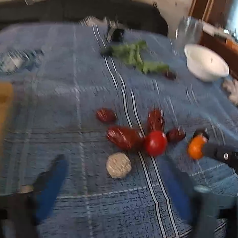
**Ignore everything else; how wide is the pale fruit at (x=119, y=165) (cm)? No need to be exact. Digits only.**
3

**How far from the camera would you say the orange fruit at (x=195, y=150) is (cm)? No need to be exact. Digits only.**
18

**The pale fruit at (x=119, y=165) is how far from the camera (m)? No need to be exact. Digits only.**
0.16

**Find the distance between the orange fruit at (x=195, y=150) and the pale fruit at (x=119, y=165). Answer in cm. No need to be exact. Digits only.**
10

